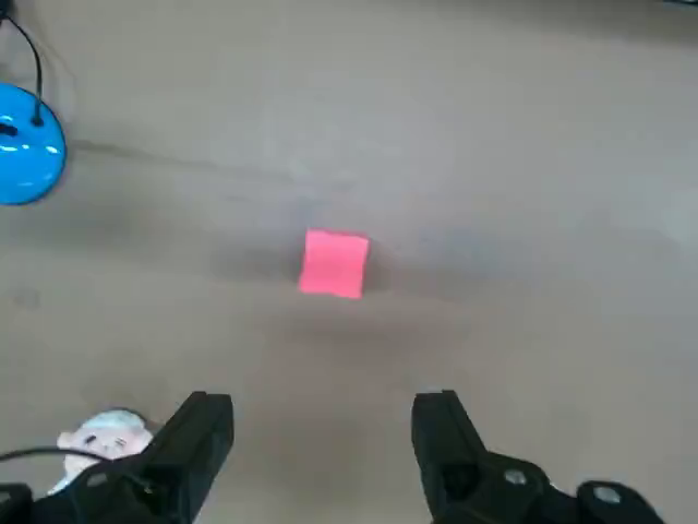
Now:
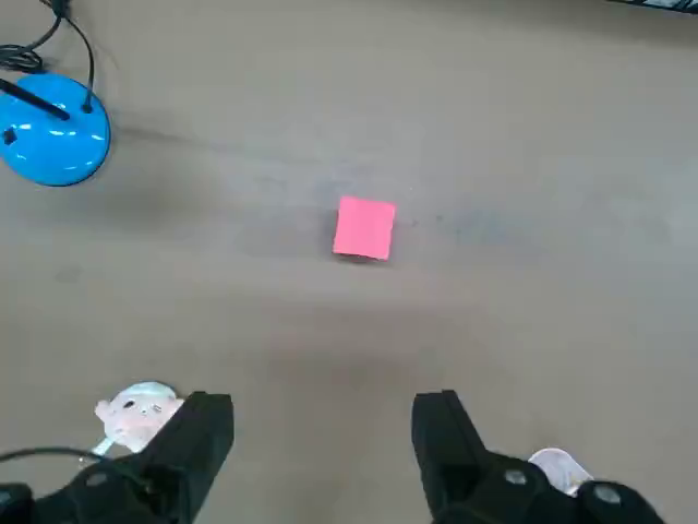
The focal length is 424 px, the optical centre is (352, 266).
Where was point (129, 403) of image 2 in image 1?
[90, 438]
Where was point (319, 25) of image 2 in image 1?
[291, 26]
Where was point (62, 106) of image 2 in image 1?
[9, 120]
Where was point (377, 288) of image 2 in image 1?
[356, 315]
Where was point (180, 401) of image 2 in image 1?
[147, 430]
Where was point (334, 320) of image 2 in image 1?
[309, 348]
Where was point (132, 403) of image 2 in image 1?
[94, 438]
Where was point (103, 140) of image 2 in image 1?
[57, 155]
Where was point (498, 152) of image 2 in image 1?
[490, 168]
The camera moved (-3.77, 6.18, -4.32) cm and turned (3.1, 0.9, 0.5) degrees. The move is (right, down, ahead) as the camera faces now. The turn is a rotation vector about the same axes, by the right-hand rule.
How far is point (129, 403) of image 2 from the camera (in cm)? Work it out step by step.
In image 1: (90, 438)
Lens distortion: small
Without the rotation = (90, 438) rotated by (-3.1, -0.9, -0.5) degrees = (76, 470)
Shift in y = 470 − 403 = 67 px
Pixels from centre = 470 − 266 = 204 px
Depth = (focal length × move down − pixels from centre × move ahead) ÷ shift = (424 × 6.18 − 204 × (-4.32)) ÷ 67 = (2620.32 − (-881.28)) ÷ 67 = 3501.6 ÷ 67 = 52.3 cm
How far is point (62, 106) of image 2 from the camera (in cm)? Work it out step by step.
In image 1: (9, 120)
Lens distortion: small
Without the rotation = (9, 120) rotated by (-3.1, -0.9, -0.5) degrees = (3, 147)
Shift in x = 3 − 62 = -59 px
Pixels from centre = 3 − 352 = -349 px
Depth = (focal length × move right − pixels from centre × move ahead) ÷ shift = (424 × (-3.77) − (-349) × (-4.32)) ÷ (-59) = (-1598.48 − 1507.68) ÷ (-59) = -3106.16 ÷ (-59) = 52.6 cm
